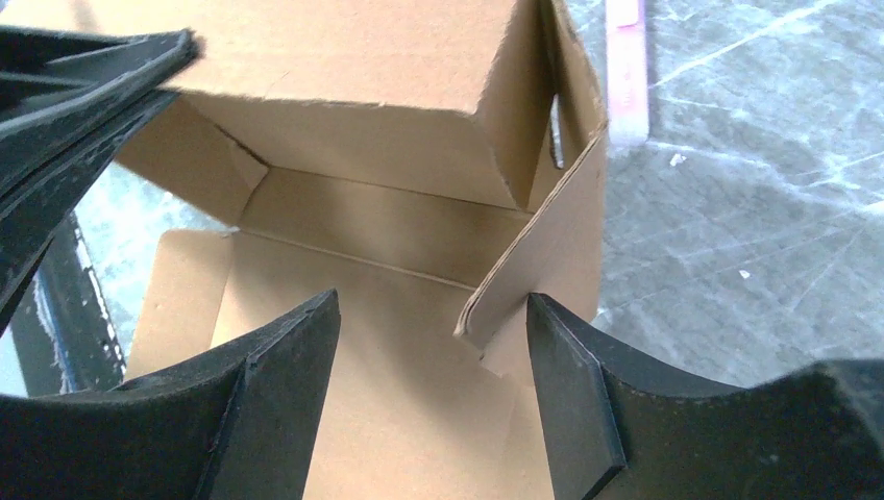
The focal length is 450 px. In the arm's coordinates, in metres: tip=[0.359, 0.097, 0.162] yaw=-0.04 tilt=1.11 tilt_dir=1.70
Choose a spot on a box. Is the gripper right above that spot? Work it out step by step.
Box: pixel (385, 208)
Where the gripper would land: (521, 322)
Error right in the image ≈ -0.097 m
Error up in the image ≈ 0.085 m
Image right, in the arm's axes = (cos(yaw), sin(yaw)) = (cos(-0.04), sin(-0.04)) = (0.999, -0.040)
Image up, in the arm's axes = (-sin(yaw), cos(yaw)) = (0.040, 0.999)
Move = error right * image right + error up * image up = -0.097 * (0.999, -0.040) + 0.085 * (0.040, 0.999) = (-0.094, 0.089) m
New position = tip + move = (0.359, 0.097) + (-0.094, 0.089) = (0.265, 0.186) m
Distance to move = sqrt((-0.094)^2 + 0.089^2) = 0.129 m
Lined up (within 0.02 m)? 0.129 >= 0.02, so no
